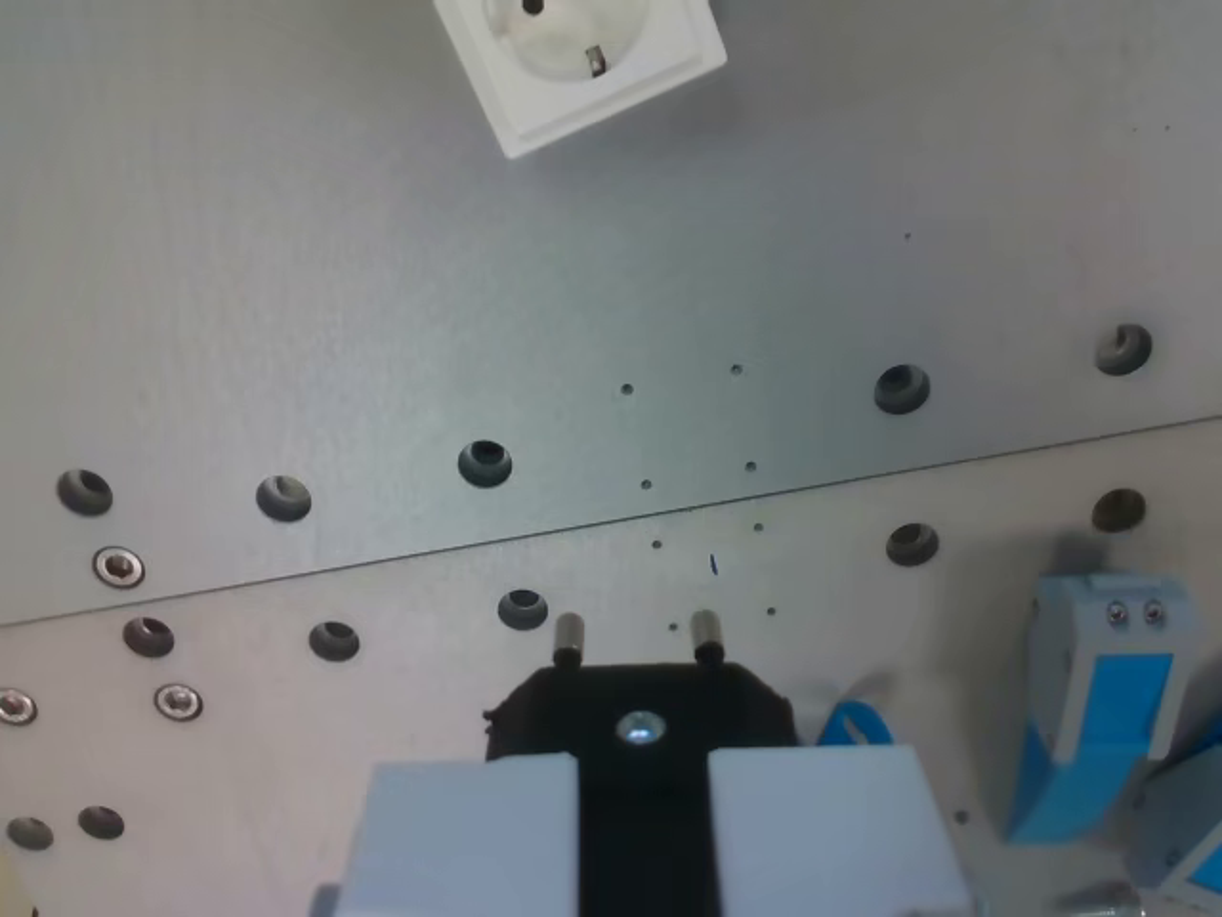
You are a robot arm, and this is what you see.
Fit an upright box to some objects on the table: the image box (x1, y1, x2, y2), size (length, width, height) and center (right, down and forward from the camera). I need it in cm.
blue and gray block: [1008, 573, 1201, 844], [12.7, 4.1, 4.2], [17.5, 9.6, 42.7] cm

